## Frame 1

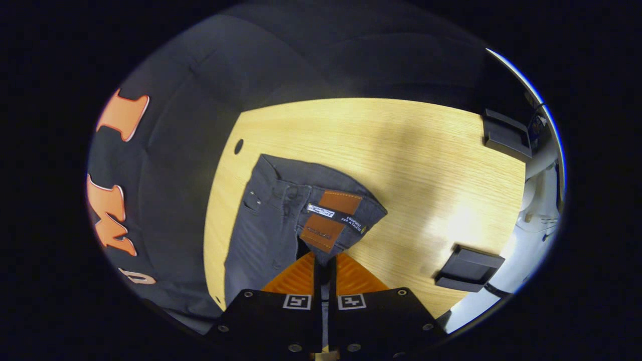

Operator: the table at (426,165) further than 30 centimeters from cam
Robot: no
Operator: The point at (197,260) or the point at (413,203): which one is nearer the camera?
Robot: the point at (413,203)
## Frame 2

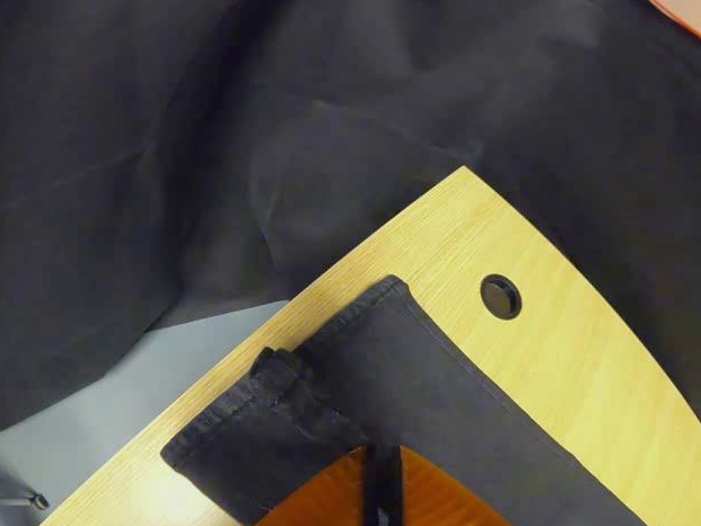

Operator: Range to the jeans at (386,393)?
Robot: 25.7 centimeters
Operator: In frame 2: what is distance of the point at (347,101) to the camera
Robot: 52.8 centimeters
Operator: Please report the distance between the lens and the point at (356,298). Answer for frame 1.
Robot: 6.2 centimeters
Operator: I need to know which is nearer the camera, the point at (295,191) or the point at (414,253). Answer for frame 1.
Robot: the point at (414,253)
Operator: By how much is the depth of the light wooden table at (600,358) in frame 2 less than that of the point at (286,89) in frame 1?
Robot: 19.0 centimeters
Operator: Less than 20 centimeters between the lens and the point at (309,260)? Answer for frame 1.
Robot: yes
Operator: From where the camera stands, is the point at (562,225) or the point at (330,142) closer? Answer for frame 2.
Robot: the point at (562,225)
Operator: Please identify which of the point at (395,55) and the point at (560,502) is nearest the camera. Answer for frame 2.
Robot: the point at (560,502)
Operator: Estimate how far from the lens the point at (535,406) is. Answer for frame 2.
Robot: 28.7 centimeters
